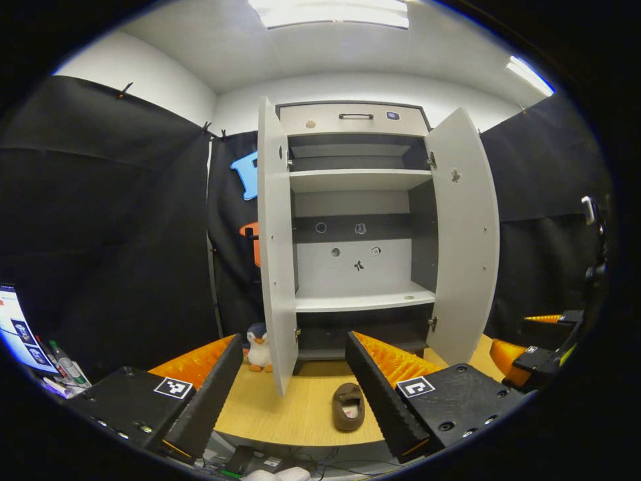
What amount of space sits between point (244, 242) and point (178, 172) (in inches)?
22.60

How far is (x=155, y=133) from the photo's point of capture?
651mm

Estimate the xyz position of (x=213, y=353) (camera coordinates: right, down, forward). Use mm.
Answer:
(-66, 82, 105)

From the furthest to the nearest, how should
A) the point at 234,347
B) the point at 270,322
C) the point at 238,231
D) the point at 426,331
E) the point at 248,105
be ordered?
1. the point at 248,105
2. the point at 238,231
3. the point at 426,331
4. the point at 270,322
5. the point at 234,347

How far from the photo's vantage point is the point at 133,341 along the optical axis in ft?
1.68

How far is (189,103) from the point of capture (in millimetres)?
1200

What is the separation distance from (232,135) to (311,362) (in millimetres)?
1485

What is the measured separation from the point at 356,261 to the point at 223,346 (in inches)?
30.78

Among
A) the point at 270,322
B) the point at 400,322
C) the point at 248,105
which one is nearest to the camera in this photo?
the point at 270,322

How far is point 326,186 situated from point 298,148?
19.2 cm

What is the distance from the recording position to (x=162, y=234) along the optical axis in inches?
30.30

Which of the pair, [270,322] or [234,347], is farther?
[270,322]

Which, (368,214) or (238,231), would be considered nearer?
(368,214)

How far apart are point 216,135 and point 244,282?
1.11 meters

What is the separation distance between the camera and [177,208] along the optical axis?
0.86 meters

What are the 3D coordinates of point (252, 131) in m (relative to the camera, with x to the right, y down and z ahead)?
(-0.421, -0.796, 1.153)

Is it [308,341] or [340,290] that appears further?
[340,290]

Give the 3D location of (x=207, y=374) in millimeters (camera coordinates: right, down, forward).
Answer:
(-58, 81, 80)

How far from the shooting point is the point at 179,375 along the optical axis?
0.07 metres

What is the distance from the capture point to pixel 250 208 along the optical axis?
45.80 inches

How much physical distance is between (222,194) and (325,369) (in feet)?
3.77

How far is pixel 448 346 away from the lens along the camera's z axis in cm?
45.7

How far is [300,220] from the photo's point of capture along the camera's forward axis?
86.7 centimetres
